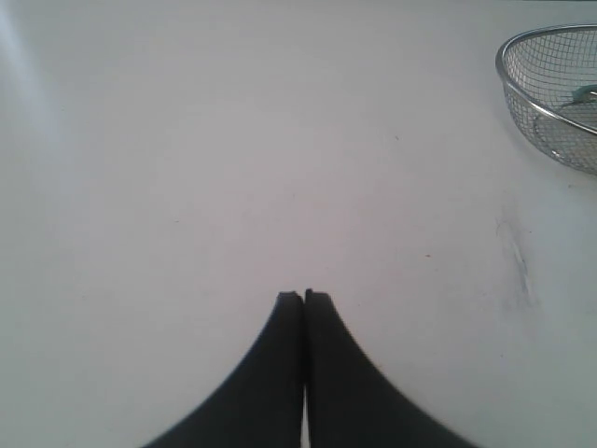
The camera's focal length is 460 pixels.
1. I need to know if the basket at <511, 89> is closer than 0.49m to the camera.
yes
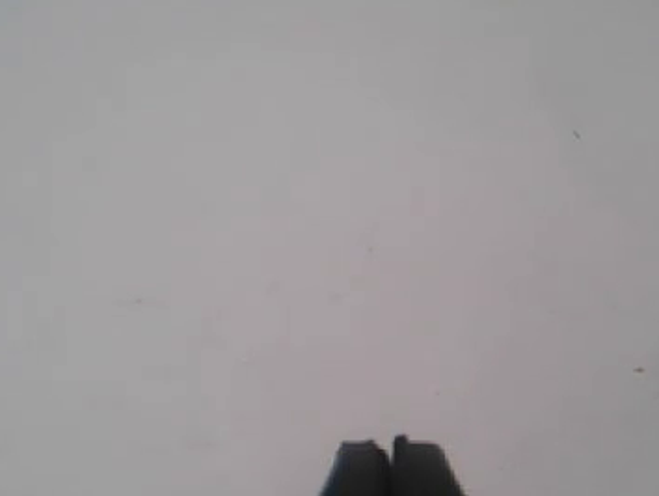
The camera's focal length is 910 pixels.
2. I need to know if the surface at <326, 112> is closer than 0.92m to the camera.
yes
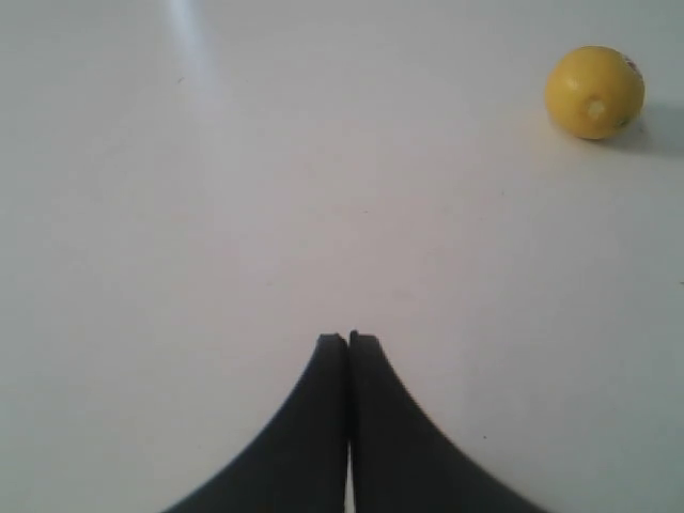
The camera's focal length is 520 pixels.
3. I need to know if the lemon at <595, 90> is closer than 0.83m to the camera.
yes
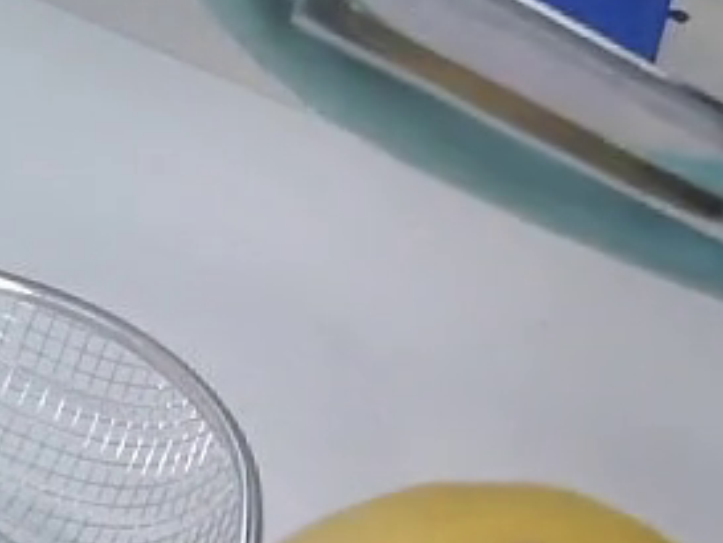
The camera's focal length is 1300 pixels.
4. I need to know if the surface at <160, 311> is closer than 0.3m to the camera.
no
